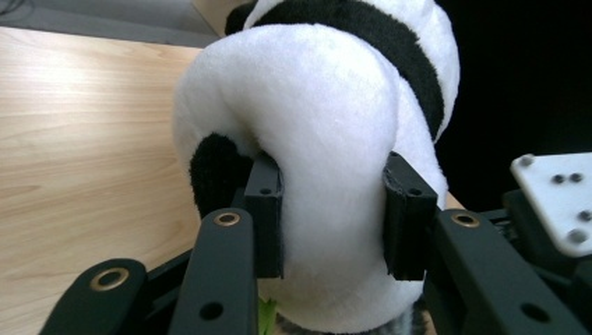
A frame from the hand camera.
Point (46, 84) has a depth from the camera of 25.6 cm.
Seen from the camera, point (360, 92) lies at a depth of 9.0 cm.
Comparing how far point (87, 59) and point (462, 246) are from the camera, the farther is point (87, 59).
